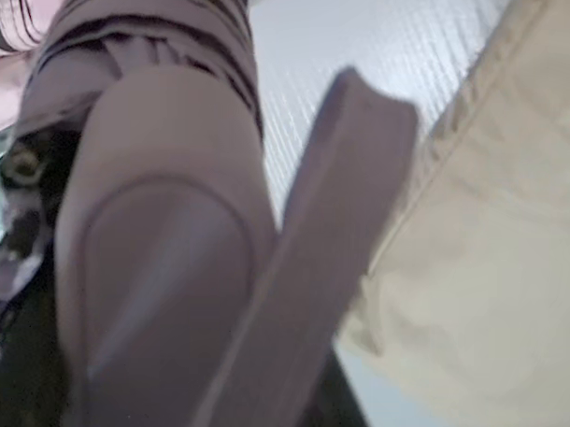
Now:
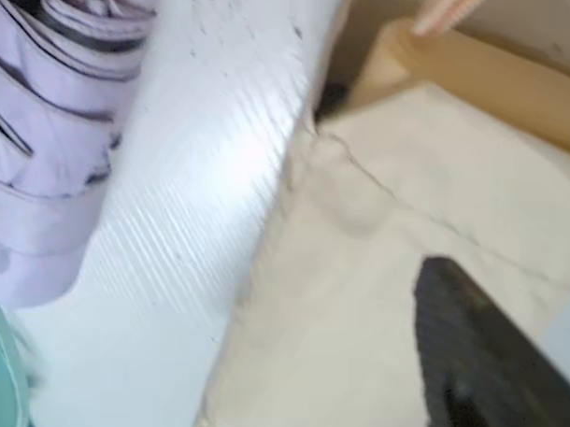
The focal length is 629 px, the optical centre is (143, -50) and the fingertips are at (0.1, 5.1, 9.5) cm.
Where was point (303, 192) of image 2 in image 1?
out of view
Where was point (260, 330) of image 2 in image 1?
[472, 170]
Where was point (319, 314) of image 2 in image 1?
out of view
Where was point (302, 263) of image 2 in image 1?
[569, 68]
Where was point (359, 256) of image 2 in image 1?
out of view
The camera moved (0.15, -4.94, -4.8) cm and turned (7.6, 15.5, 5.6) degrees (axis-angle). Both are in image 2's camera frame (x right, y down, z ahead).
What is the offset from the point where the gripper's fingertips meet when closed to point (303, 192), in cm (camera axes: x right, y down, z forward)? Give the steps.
Match in image 1: out of view, so can't triangulate
Depth by eye ≈ 16.3 cm
Right of the camera ≈ 4.1 cm
Down from the camera ≈ 5.9 cm
Offset = (right, down, depth) − fingertips = (4.1, 5.9, 16.3) − (0.1, 5.1, 9.5) = (4.0, 0.8, 6.8) cm
Between the fingers? no
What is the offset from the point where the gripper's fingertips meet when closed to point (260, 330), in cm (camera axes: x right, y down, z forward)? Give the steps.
Match in image 1: (472, 170)
Lens distortion: small, but non-square pixels can throw off triangulation
Depth by eye ≈ 18.2 cm
Right of the camera ≈ 3.4 cm
Down from the camera ≈ 10.3 cm
Offset = (right, down, depth) − fingertips = (3.4, 10.3, 18.2) − (0.1, 5.1, 9.5) = (3.3, 5.2, 8.7) cm
Between the fingers? no
